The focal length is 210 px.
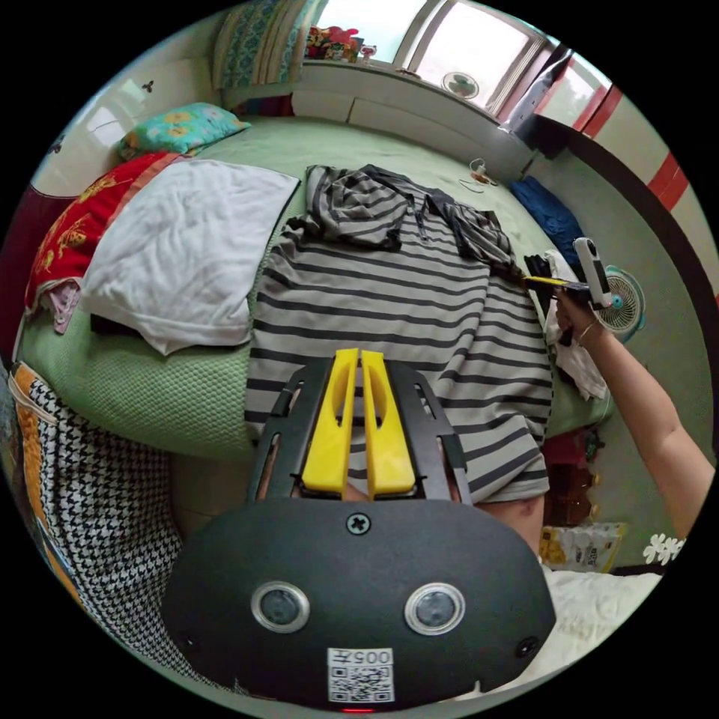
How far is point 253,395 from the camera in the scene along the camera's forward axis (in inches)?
10.04

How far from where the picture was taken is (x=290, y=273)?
1.025 feet

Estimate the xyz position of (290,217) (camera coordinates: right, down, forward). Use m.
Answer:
(-0.148, -0.301, 0.352)

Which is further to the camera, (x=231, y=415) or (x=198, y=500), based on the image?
(x=198, y=500)

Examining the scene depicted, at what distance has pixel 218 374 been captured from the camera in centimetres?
25.3

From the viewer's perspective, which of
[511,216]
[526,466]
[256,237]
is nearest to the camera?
[526,466]

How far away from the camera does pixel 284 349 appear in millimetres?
281

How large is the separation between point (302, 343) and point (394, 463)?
25.3 cm

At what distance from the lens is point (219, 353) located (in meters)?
0.262

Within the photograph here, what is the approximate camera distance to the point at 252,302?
11.12 inches

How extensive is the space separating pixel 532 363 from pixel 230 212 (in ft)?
2.255

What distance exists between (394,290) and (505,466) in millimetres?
336

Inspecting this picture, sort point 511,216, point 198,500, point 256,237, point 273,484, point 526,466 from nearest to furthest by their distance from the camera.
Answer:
point 273,484
point 526,466
point 256,237
point 198,500
point 511,216

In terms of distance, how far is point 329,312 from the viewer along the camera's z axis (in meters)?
0.315

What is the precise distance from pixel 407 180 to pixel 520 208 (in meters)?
1.110

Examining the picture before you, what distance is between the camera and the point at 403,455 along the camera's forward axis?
71 mm

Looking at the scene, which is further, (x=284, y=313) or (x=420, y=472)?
(x=284, y=313)

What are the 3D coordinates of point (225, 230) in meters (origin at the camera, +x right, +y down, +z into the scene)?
(-0.228, -0.225, 0.262)

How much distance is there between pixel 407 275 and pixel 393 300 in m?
0.076

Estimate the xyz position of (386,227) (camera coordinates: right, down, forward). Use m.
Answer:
(0.053, -0.301, 0.401)

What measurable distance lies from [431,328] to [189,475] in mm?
933

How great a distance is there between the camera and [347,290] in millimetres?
333

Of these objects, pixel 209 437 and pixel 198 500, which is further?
pixel 198 500
